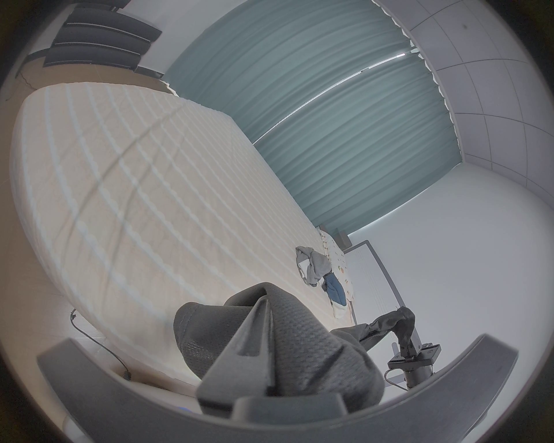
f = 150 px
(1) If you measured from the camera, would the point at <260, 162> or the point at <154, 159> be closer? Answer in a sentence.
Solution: When the point at <260, 162> and the point at <154, 159> are compared by distance to the camera, the closer is the point at <154, 159>.
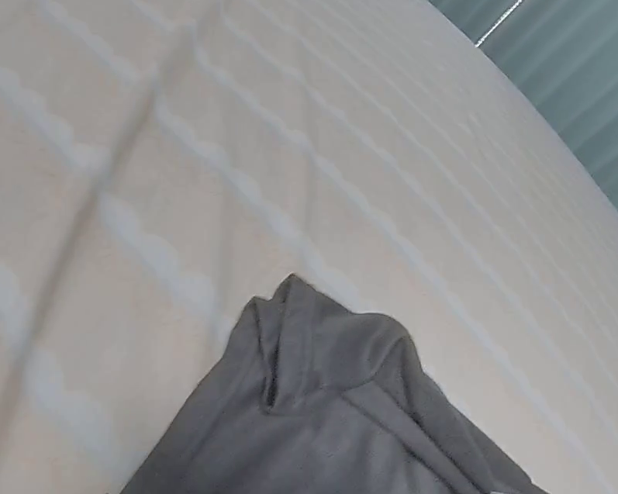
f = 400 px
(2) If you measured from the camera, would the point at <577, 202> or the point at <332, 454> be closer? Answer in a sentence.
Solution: When the point at <577, 202> and the point at <332, 454> are compared by distance to the camera, the closer is the point at <332, 454>.
